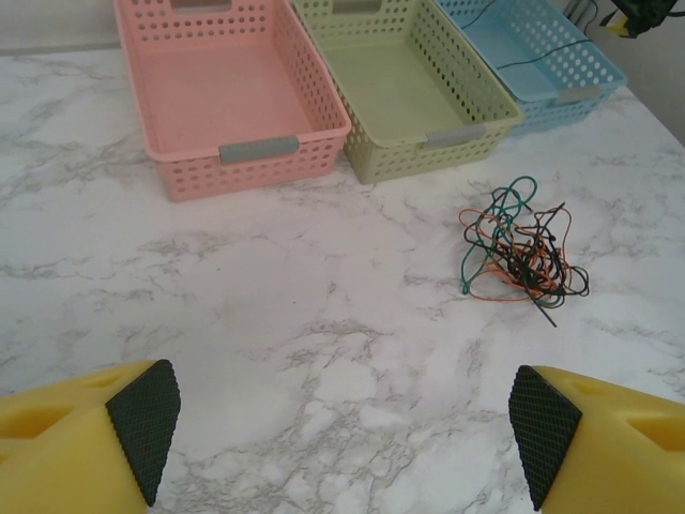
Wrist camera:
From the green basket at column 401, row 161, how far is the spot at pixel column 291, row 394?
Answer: Roughly 28.9 centimetres.
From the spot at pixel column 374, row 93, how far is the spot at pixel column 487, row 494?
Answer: Roughly 51.2 centimetres.
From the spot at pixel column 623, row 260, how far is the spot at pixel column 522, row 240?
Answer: Roughly 13.6 centimetres.
